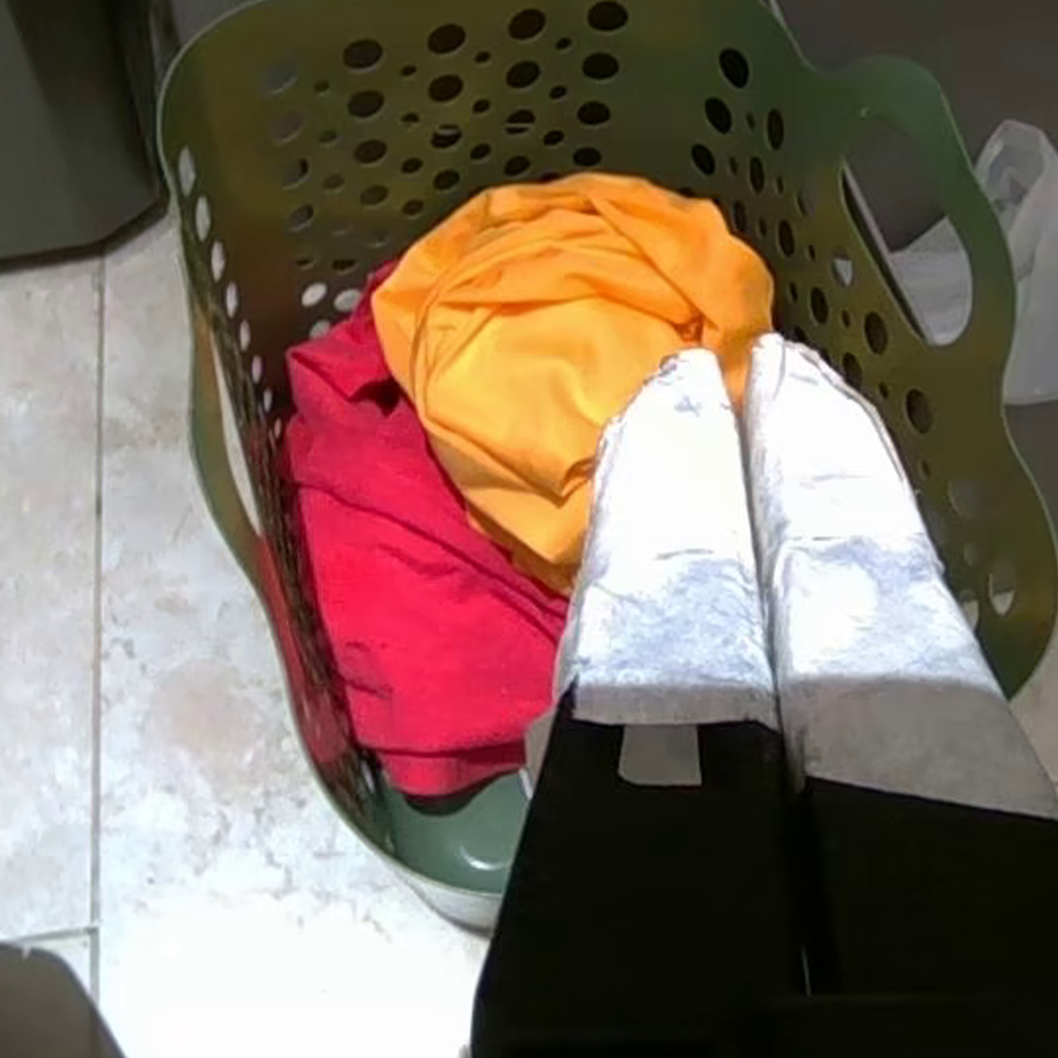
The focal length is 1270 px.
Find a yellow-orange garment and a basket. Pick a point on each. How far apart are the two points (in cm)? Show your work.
Yellow-orange garment: pixel (588, 273), depth ≈ 57.6 cm
Basket: pixel (369, 96), depth ≈ 60.2 cm
Difference across the image ≈ 13.7 cm
Depth difference = 60.2 - 57.6 = 2.6 cm
Straight-line distance = sqrt(difference across the image^2 + depth difference^2) = sqrt(13.7^2 + 2.6^2) = 13.9 cm
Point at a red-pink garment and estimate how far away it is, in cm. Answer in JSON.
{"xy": [439, 622], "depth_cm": 59.8}
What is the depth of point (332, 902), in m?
0.65
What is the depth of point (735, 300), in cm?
57.5
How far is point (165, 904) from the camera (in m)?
0.64
